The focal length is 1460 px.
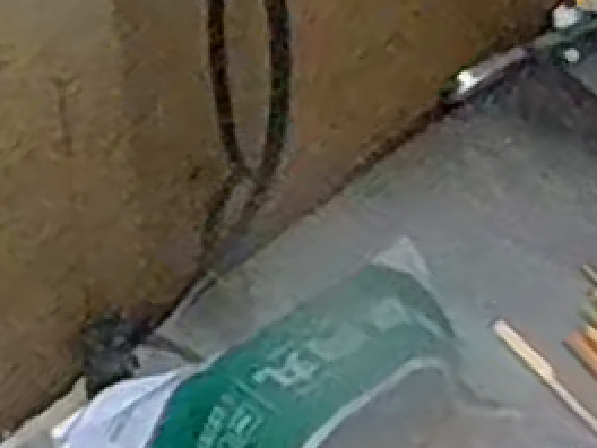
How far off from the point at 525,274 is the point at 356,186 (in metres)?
0.148

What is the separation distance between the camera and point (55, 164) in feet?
2.793

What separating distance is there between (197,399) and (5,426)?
0.162 meters

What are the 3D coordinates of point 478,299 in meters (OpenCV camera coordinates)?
(0.128, 0.055, 1.053)

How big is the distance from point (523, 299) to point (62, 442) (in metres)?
0.347

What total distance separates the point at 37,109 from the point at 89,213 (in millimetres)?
117

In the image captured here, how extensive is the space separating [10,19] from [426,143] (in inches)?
19.17

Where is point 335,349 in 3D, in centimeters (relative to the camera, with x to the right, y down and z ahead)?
(2.3, 7.7, 89.2)

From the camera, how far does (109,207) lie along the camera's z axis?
0.921 m

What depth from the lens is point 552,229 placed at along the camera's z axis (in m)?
1.104

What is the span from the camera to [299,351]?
2.919ft

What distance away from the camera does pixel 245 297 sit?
1.046 metres

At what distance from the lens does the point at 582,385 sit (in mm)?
1015

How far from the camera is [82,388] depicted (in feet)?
3.287

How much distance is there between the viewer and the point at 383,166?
1146mm

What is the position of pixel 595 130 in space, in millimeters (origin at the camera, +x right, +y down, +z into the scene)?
(232, -73, 1160)

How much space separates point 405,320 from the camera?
918 millimetres

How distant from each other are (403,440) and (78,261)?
23.9cm
